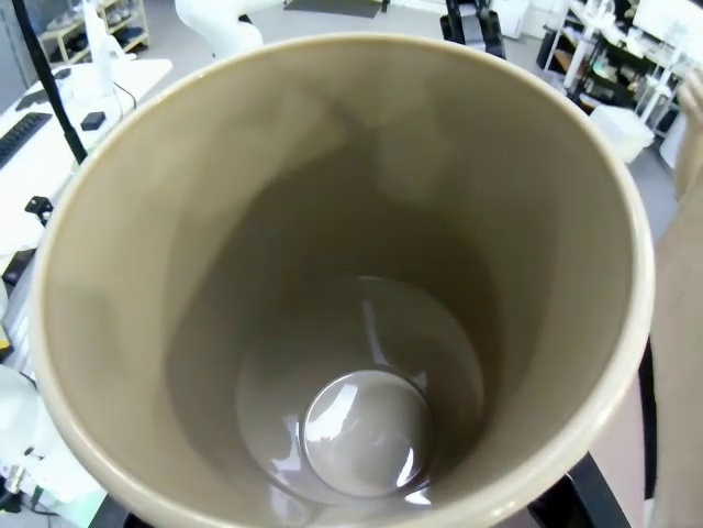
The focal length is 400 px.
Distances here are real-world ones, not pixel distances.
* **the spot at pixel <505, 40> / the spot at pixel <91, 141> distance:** 3.8 m
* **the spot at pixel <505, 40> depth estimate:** 3.2 m
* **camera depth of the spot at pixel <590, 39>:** 2.1 m
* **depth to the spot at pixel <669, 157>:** 2.3 m
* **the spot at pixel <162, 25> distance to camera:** 3.0 m
